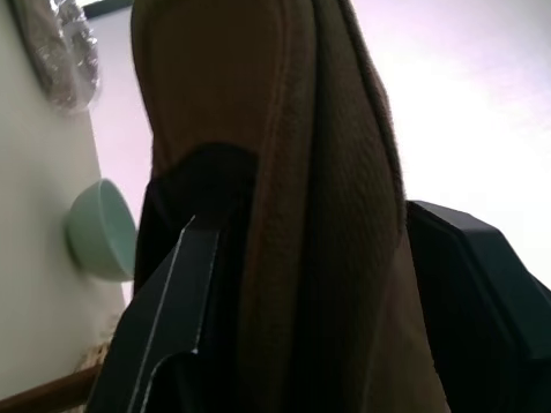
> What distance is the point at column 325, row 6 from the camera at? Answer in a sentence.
From the lens, the point at column 325, row 6 is about 73 mm away.
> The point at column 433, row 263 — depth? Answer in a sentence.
In this image, the depth of the point at column 433, row 263 is roughly 76 mm.
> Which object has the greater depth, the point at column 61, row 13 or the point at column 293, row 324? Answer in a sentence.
Between the point at column 61, row 13 and the point at column 293, row 324, the one lying at greater depth is the point at column 61, row 13.
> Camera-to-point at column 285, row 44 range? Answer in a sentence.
The camera is separated from the point at column 285, row 44 by 71 mm.
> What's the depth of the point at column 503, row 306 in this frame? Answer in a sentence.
The distance from the camera to the point at column 503, row 306 is 63 mm.
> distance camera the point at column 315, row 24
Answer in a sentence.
In camera coordinates, the point at column 315, row 24 has a depth of 73 mm.
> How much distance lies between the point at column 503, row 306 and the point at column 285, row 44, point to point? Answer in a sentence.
The direct distance between the point at column 503, row 306 and the point at column 285, row 44 works out to 49 mm.
